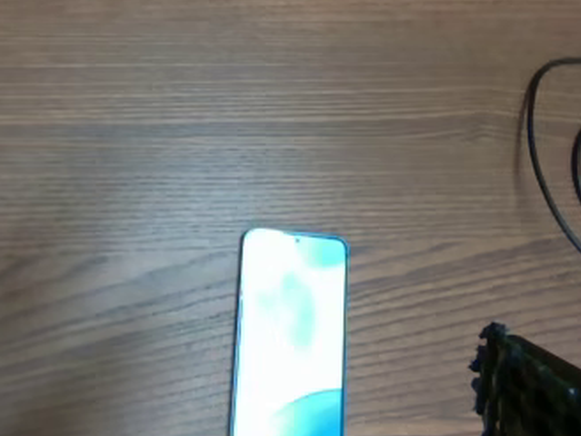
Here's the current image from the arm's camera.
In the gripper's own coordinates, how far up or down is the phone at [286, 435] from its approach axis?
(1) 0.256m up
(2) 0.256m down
2
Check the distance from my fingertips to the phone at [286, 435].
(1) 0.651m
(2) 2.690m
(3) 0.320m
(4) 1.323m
3
